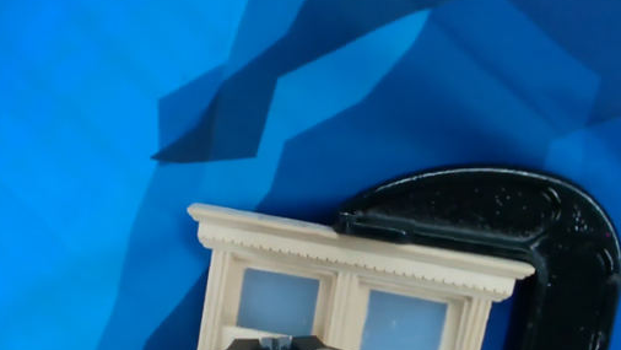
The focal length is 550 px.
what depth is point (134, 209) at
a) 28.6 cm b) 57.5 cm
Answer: a) 28.6 cm
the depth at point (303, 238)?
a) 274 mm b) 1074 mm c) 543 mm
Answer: a) 274 mm
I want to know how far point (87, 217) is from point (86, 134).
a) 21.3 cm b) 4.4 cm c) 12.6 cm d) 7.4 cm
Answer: b) 4.4 cm
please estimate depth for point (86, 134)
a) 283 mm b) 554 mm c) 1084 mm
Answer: a) 283 mm
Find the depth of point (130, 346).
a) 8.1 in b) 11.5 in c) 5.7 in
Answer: b) 11.5 in
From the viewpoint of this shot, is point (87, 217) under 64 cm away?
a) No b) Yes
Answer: b) Yes
